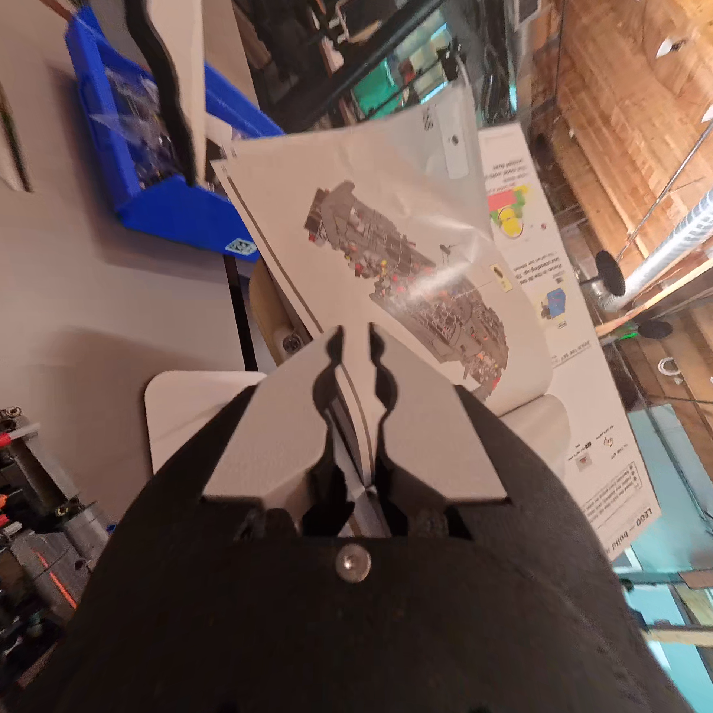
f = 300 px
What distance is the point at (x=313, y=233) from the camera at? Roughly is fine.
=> 0.2 metres
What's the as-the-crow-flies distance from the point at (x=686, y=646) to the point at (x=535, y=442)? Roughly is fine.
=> 7.7 metres
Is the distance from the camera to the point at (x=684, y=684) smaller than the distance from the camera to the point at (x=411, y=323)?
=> no
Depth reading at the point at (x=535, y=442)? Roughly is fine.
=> 0.2 metres
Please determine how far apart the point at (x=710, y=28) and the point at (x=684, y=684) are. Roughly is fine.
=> 7.8 metres
